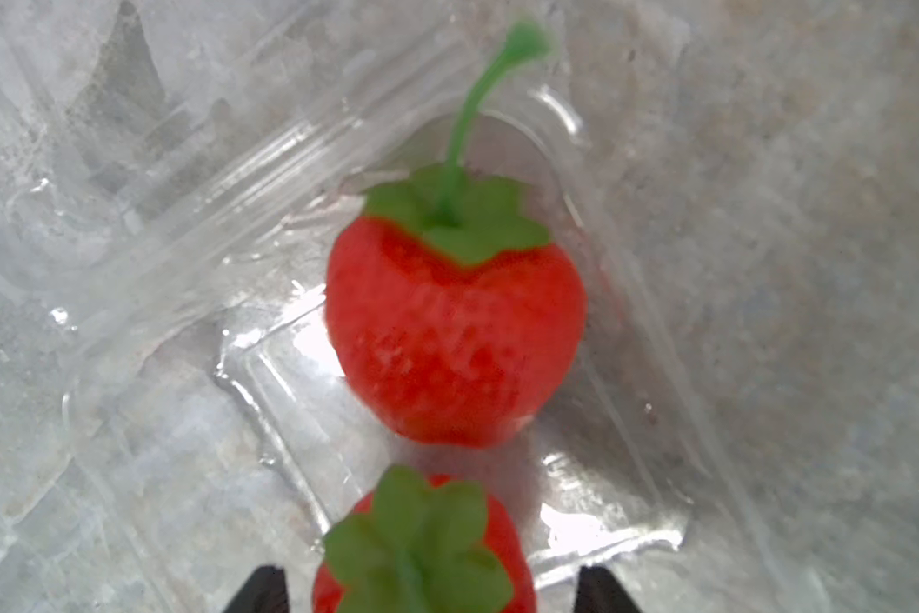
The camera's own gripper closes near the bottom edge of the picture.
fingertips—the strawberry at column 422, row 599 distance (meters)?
0.009m

